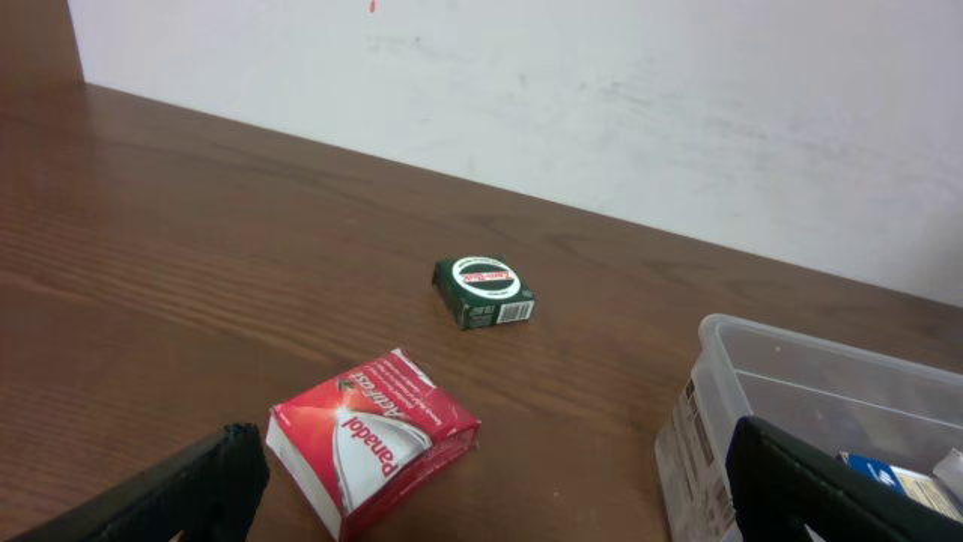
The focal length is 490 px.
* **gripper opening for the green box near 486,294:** 6.9 centimetres
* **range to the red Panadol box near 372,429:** 24.1 centimetres
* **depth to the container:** 29.7 centimetres
